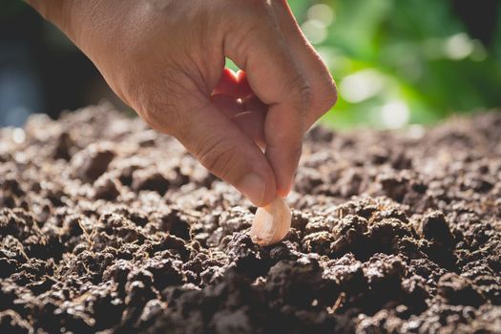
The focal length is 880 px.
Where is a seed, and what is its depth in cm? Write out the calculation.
Location: (271, 222)
Edges: (258, 243), (284, 201)
Span in the image = sqrt((284 - 258)^2 + (243 - 201)^2) = 49 px
Real span ≈ 2.2 cm
Depth = focal length * real span / span in the image = 880 * 2.2 / 49 = 39.5 cm
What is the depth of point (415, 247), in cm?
39.6
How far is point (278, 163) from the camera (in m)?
0.379
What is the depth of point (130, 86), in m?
0.363
